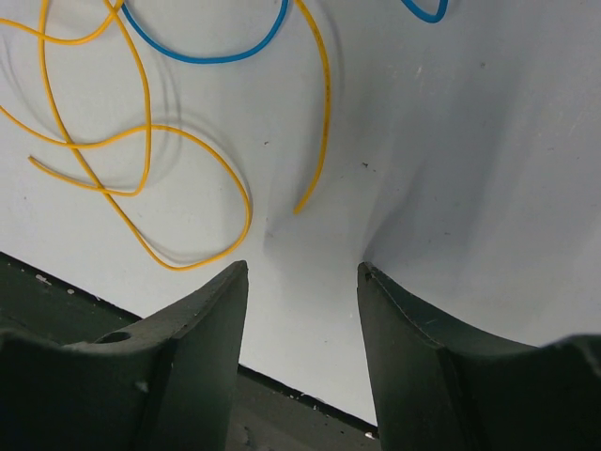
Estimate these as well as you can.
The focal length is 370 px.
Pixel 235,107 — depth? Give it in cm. about 14.2 cm
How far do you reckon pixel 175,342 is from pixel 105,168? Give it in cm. about 14.5 cm
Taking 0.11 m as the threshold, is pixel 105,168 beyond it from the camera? yep
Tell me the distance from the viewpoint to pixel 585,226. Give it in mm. about 114 mm
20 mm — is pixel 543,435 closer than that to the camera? nope
